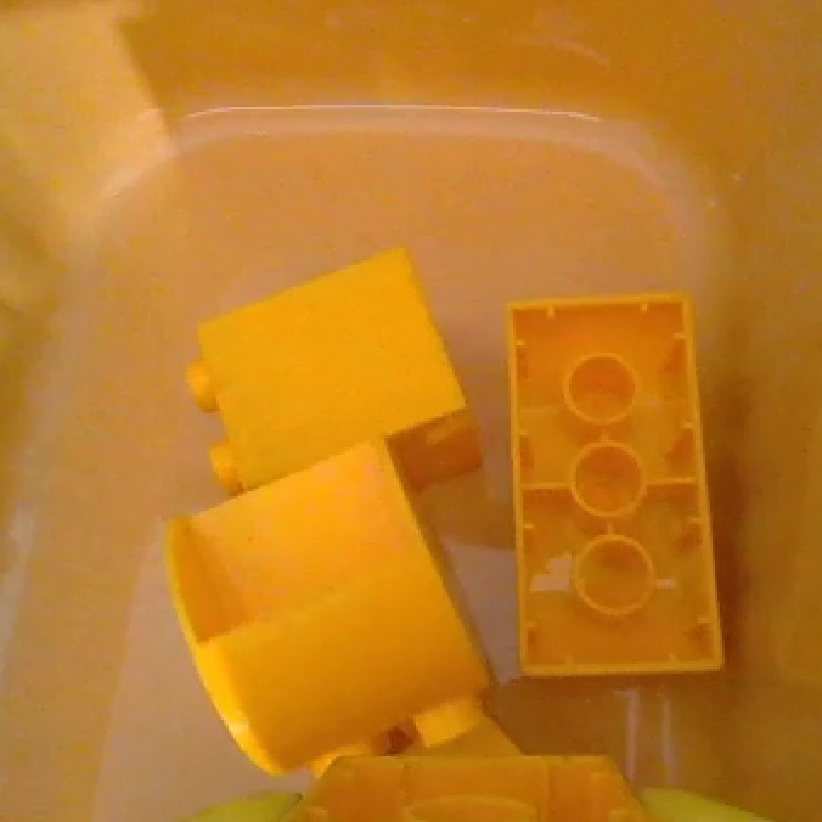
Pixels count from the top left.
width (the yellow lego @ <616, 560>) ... 31 mm
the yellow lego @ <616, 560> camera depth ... 155 mm
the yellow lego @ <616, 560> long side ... 65 mm
